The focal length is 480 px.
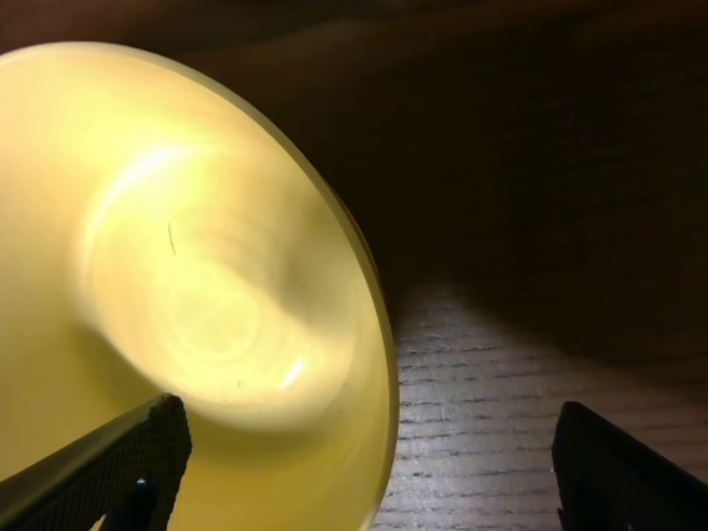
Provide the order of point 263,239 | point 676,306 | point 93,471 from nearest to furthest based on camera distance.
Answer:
point 93,471, point 676,306, point 263,239

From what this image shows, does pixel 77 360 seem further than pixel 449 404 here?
Yes

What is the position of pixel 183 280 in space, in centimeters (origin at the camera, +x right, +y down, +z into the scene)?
(-4.8, 0.4, 13.6)

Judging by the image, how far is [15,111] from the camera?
0.336ft

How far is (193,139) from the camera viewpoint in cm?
12.1

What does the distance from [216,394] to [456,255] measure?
0.262 feet

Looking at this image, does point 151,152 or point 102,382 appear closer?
point 151,152

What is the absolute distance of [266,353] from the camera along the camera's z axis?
13.4cm

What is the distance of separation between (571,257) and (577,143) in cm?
2.6

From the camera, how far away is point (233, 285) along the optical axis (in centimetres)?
13.3

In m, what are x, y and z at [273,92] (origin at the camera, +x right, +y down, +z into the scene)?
(-0.020, -0.044, 0.121)

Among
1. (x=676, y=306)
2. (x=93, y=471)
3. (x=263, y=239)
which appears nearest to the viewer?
(x=93, y=471)

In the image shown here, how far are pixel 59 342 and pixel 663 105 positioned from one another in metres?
0.169

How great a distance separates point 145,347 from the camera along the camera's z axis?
143mm

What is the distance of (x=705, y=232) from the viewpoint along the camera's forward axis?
10.2 centimetres

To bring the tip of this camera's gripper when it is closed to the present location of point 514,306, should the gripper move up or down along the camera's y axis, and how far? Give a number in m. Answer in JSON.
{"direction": "up", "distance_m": 0.025}

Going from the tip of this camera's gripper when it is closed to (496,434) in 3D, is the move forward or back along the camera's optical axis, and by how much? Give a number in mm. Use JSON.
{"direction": "forward", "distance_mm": 27}

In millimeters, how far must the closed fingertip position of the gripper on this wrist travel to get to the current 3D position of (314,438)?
40

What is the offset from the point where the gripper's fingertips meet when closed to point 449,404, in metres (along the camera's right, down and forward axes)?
(0.023, 0.002, 0.029)

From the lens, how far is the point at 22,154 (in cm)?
11.3

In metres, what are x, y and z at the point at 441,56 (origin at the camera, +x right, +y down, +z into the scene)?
(0.020, -0.048, 0.109)

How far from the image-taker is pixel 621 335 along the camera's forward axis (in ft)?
0.361

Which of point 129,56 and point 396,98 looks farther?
point 396,98

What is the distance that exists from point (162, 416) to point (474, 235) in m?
0.077

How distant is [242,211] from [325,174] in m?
0.025

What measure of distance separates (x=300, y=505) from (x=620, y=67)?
0.125 meters

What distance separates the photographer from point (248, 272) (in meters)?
0.131
